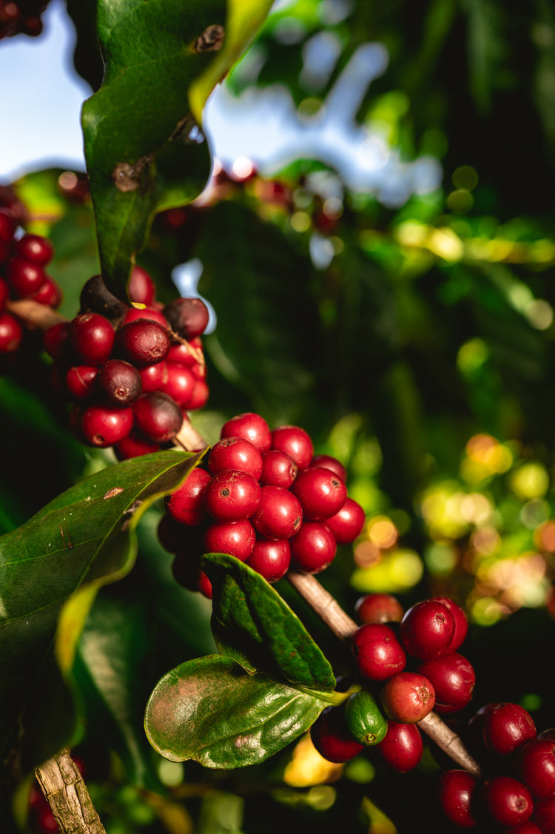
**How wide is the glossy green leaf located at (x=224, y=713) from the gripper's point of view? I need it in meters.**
roughly 0.028 m

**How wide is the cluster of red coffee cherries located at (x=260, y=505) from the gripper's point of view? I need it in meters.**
roughly 0.051 m

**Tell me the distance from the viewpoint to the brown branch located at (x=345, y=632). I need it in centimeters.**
roughly 20.7 cm

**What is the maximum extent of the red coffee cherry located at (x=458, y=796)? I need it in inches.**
roughly 0.6 in

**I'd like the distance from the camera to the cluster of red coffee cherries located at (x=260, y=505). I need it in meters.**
roughly 0.196 m

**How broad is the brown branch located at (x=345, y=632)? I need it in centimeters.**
roughly 0.6 cm

